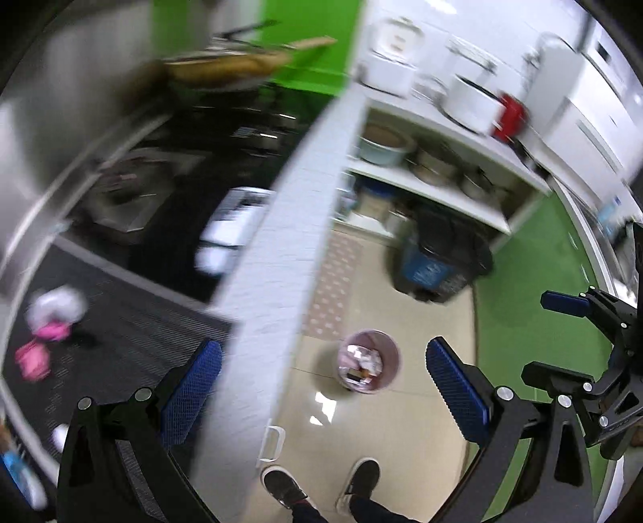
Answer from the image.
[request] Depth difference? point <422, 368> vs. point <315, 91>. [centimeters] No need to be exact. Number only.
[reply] 39
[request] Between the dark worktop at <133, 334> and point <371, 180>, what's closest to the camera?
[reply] dark worktop at <133, 334>
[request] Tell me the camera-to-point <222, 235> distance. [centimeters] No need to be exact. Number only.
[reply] 29
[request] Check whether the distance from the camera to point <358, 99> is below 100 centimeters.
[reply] yes
